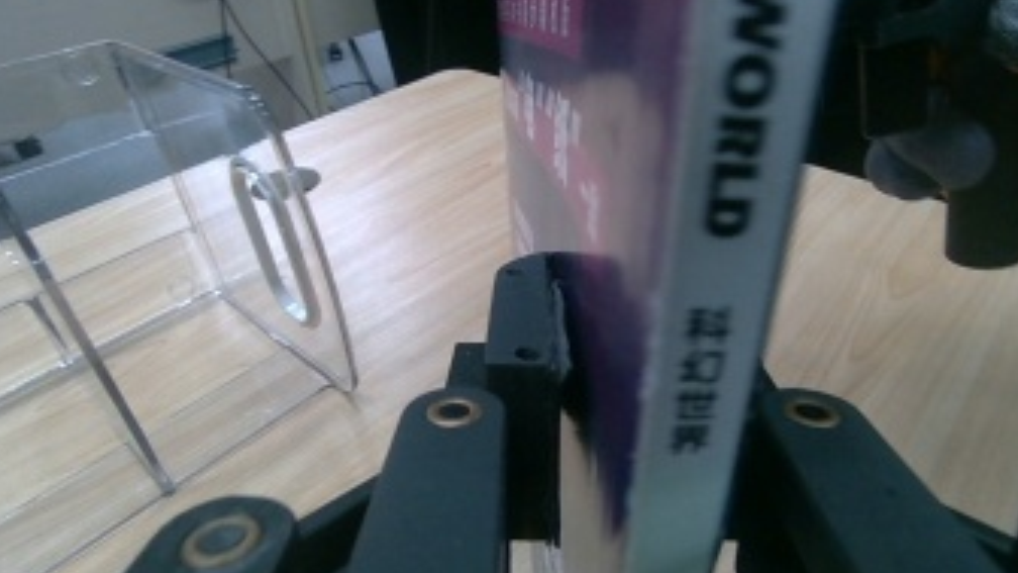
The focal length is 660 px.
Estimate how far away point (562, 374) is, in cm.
8.2
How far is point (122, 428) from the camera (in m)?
0.254
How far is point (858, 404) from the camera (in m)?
0.284
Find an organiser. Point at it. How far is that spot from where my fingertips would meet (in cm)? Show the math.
Where the fingertips would meet: pixel (587, 310), depth ≈ 11.2 cm
Organiser: pixel (113, 316), depth ≈ 35.6 cm
Ahead = object depth - fingertip depth = 35.6 - 11.2 = 24.4 cm
Right of the fingertips ≈ -23.5 cm
Down from the fingertips ≈ 1.8 cm
Distance = sqrt(ahead^2 + right^2 + down^2) = sqrt(24.4^2 + (-23.5)^2 + 1.8^2) = 33.9 cm
